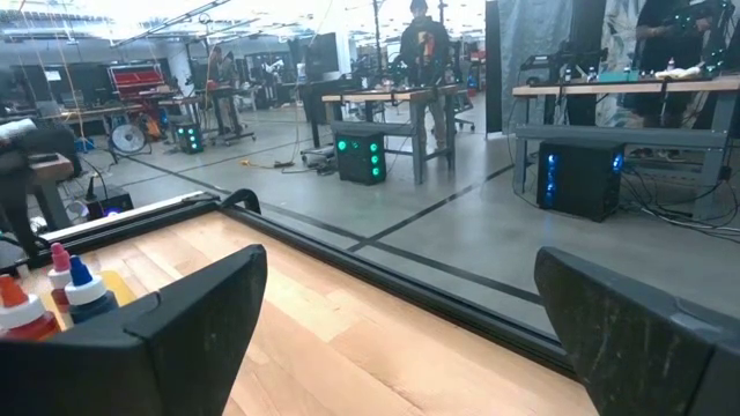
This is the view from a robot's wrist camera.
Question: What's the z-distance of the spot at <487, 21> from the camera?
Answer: 402.5 centimeters

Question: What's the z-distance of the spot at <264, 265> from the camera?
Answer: 10.6 centimeters

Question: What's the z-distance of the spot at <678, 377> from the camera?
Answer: 6.4 centimeters

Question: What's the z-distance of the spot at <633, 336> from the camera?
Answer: 7.3 centimeters

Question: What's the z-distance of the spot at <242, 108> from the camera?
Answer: 518.5 centimeters

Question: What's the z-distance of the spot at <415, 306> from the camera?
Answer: 39.6 centimeters

